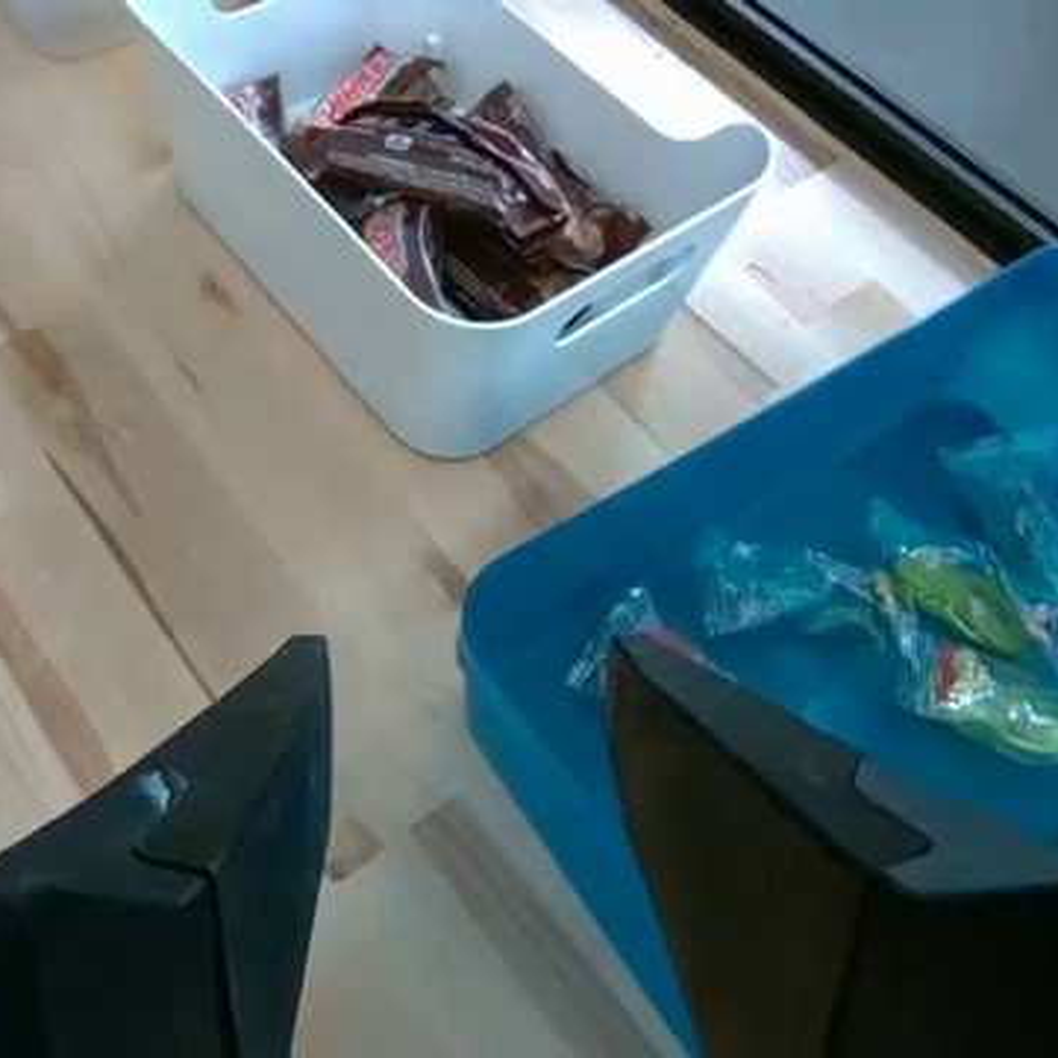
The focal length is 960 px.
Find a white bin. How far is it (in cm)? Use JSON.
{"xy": [456, 380], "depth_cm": 28.0}
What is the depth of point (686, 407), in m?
0.347
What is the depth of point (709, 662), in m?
0.287
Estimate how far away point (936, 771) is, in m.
0.285
